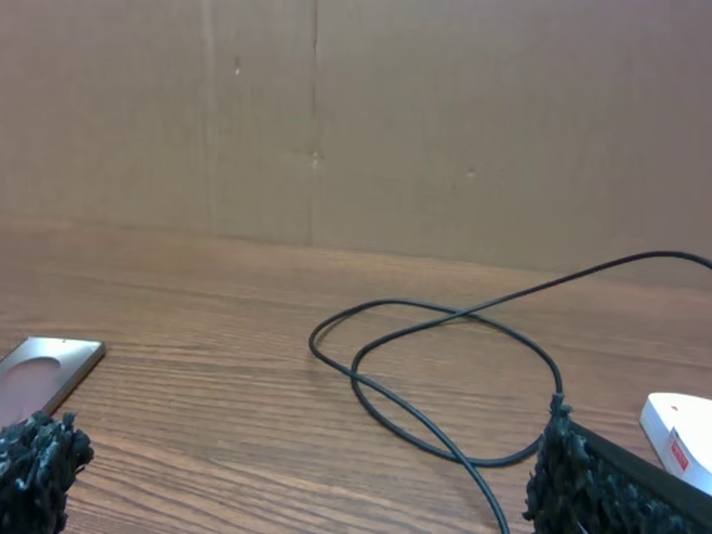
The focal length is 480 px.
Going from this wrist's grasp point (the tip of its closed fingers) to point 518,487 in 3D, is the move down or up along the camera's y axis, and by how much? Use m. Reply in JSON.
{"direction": "down", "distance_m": 0.105}

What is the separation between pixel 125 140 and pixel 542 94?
53.2cm

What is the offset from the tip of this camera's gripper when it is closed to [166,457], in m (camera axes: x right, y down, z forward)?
(-0.119, 0.095, 0.220)

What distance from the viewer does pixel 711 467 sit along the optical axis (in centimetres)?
28.0

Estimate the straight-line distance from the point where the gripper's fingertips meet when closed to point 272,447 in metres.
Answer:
0.257

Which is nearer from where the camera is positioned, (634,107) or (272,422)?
(272,422)

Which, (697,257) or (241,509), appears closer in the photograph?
(241,509)

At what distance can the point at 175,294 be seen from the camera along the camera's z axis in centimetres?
51.5

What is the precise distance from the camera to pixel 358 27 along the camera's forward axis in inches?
21.41

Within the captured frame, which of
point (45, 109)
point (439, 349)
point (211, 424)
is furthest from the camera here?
point (45, 109)

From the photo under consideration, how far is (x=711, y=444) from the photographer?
0.290 m

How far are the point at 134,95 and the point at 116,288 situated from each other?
0.892 ft

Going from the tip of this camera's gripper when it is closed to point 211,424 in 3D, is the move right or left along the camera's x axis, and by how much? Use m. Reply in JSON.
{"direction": "left", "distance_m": 0.097}

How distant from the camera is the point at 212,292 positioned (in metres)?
0.522

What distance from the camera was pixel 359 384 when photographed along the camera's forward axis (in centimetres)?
39.8

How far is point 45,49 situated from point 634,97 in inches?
28.57

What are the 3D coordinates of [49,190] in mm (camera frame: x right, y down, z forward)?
(-470, -117, 692)

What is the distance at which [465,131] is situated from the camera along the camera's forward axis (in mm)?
571

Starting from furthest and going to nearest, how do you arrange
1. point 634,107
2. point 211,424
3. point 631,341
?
point 634,107
point 631,341
point 211,424

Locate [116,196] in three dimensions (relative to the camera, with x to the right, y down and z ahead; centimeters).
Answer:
(-35.4, -10.4, 67.7)

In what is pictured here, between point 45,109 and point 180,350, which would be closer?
point 180,350

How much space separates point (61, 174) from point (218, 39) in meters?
0.325

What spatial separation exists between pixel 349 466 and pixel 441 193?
37.5 cm

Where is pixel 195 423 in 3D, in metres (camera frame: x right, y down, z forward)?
(-0.119, 0.115, 0.345)

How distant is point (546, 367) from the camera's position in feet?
1.429

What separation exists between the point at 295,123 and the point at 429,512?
0.461 meters

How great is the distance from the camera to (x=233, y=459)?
0.318 metres
